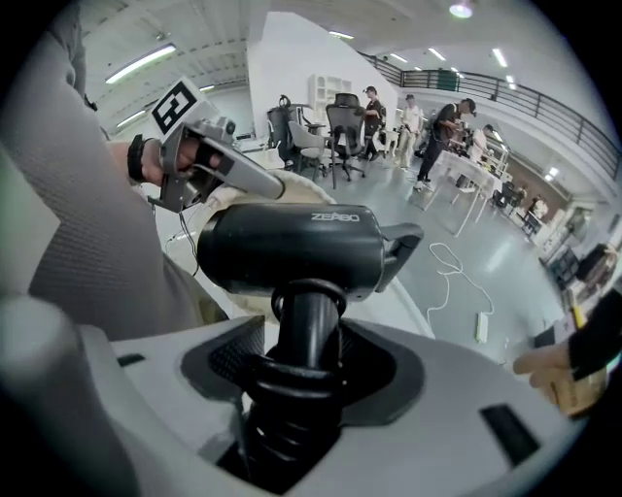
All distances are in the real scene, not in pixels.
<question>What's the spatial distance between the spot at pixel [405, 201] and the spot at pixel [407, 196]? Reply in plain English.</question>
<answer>The distance from the spot at pixel [405, 201] to the spot at pixel [407, 196] is 0.19 meters.</answer>
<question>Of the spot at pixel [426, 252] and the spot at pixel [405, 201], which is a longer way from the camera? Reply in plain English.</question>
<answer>From the camera's viewpoint, the farther of the spot at pixel [426, 252] and the spot at pixel [405, 201] is the spot at pixel [405, 201].</answer>
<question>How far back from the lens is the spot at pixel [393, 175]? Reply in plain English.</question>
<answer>The spot at pixel [393, 175] sits 2.31 meters from the camera.</answer>
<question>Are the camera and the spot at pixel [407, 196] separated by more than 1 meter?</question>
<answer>yes</answer>
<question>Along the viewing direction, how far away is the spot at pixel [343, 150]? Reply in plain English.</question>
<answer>The spot at pixel [343, 150] sits 1.74 meters from the camera.</answer>
